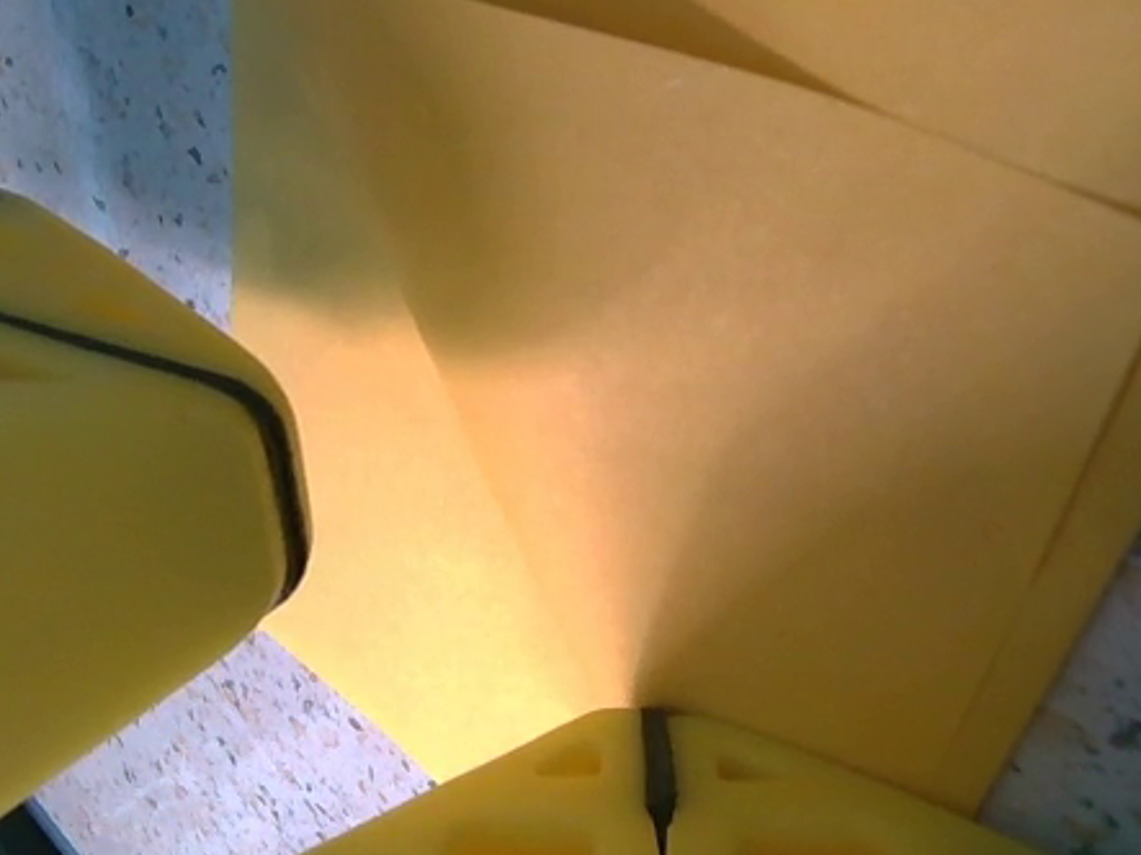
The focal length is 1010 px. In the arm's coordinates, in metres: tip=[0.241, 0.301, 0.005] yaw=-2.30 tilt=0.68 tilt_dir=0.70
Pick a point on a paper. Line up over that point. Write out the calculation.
Paper: pixel (804, 359)
Going straight down, the gripper lands at: (672, 764)
Error right in the picture ≈ 0.013 m
Error up in the picture ≈ 0.042 m
Picture right, in the arm's axes = (cos(yaw), sin(yaw)) = (cos(-2.30), sin(-2.30)) = (-0.666, -0.746)
Picture up, in the arm's axes = (-sin(yaw), cos(yaw)) = (0.746, -0.666)
Move = error right × picture right + error up × picture up = 0.013 × (-0.666, -0.746) + 0.042 × (0.746, -0.666) = (0.023, -0.038) m
Goal = tip + move = (0.241, 0.301) + (0.023, -0.038) = (0.264, 0.263) m
Distance to move = √(0.023² + (-0.038)²) = 0.044 m
Lined up already (within 0.02 m)? 0.044 ≥ 0.02, so no
